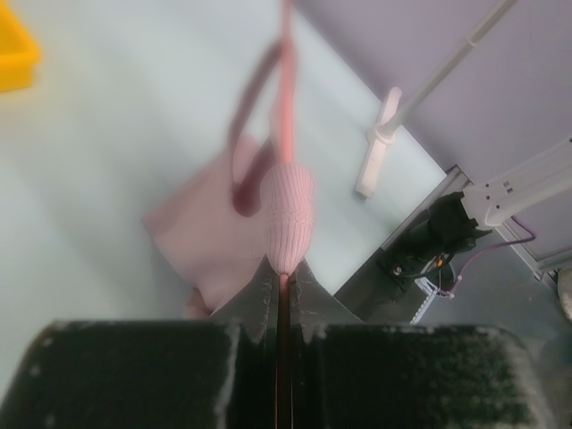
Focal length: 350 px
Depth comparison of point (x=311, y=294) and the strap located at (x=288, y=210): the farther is the strap located at (x=288, y=210).
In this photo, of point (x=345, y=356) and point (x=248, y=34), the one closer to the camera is point (x=345, y=356).
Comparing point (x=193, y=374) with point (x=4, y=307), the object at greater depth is point (x=4, y=307).
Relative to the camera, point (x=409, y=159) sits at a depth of 78 cm.
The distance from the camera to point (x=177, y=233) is 44 cm.
